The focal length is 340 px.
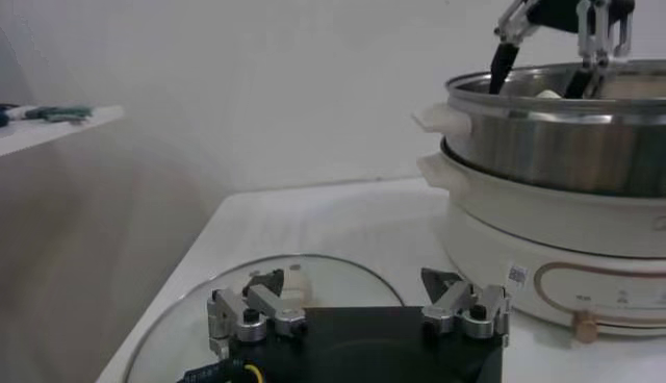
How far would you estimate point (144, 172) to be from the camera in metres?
0.718

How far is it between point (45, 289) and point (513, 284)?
1.014 meters

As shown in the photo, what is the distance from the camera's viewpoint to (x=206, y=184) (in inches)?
28.74

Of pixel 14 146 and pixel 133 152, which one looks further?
pixel 133 152

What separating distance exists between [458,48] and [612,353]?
518 mm

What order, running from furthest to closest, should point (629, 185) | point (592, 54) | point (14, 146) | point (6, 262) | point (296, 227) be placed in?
point (6, 262) → point (296, 227) → point (14, 146) → point (592, 54) → point (629, 185)

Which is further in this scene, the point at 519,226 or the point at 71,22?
the point at 71,22

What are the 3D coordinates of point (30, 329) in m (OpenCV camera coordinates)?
(-0.771, 0.336, 0.868)

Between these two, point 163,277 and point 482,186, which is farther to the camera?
point 163,277

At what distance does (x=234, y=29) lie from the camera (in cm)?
61.1

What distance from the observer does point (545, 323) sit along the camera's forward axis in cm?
33.8

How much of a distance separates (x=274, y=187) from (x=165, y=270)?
1.126 feet

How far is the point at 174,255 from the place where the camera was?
31.27 inches

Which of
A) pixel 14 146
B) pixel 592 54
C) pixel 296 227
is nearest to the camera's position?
pixel 592 54

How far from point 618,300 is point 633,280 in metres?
0.021

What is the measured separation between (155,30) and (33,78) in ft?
0.859

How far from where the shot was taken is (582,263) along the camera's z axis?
11.22 inches

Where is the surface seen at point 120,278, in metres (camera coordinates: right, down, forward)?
(-0.513, 0.195, 0.821)

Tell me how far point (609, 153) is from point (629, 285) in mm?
114

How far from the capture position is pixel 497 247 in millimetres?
332

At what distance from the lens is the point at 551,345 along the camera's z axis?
315mm

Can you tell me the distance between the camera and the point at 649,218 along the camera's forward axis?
25.5 centimetres

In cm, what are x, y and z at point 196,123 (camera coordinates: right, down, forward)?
(-27.2, -14.6, 67.9)
